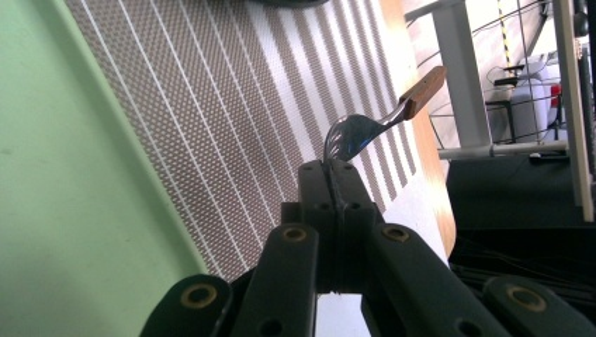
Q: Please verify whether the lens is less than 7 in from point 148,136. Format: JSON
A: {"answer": true}
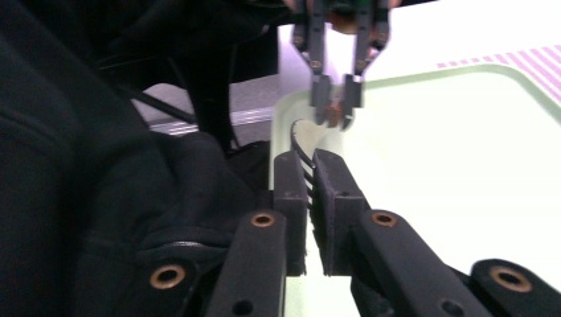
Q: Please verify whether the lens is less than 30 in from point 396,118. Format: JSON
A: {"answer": true}
